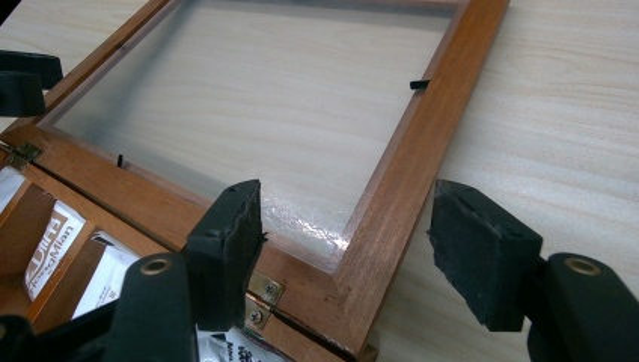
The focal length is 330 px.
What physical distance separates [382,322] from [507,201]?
76mm

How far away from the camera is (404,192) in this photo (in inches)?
4.61

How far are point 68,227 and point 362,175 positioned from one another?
0.16 metres

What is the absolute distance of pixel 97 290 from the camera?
14.3 cm

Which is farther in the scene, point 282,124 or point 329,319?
point 282,124

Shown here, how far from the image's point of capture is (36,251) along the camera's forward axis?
0.18 m

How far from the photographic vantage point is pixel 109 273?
0.473ft

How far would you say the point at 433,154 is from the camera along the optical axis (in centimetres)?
12.2

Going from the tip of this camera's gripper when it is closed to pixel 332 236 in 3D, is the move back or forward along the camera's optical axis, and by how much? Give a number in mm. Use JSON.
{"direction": "forward", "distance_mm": 50}

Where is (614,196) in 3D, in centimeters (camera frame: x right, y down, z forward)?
(11.8, 0.6, 13.0)

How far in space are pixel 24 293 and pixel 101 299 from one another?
0.07 m

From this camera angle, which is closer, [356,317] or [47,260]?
[356,317]

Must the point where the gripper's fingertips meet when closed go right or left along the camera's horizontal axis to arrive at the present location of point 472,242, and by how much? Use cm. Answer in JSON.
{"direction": "right", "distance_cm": 2.8}

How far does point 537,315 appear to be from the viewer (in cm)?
6.6

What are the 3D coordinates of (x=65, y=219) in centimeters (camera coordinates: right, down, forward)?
(-13.7, 2.1, 17.6)

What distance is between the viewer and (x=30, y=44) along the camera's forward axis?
1.152 feet

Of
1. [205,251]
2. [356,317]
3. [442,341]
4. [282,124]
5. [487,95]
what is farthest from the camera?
[282,124]

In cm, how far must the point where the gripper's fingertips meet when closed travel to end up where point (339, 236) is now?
5.3

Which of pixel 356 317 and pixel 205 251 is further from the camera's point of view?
pixel 356 317

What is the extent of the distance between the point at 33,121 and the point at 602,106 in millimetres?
315

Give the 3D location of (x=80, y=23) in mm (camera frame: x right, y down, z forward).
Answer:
(-244, -161, 333)

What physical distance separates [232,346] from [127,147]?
186 mm

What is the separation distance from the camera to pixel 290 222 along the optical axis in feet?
0.56

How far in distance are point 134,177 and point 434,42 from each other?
17.4cm

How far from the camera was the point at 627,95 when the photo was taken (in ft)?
0.47

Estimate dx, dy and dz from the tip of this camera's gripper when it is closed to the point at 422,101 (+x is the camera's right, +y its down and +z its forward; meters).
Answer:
(0.035, -0.039, 0.024)

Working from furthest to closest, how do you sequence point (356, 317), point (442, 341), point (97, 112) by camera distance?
1. point (97, 112)
2. point (442, 341)
3. point (356, 317)
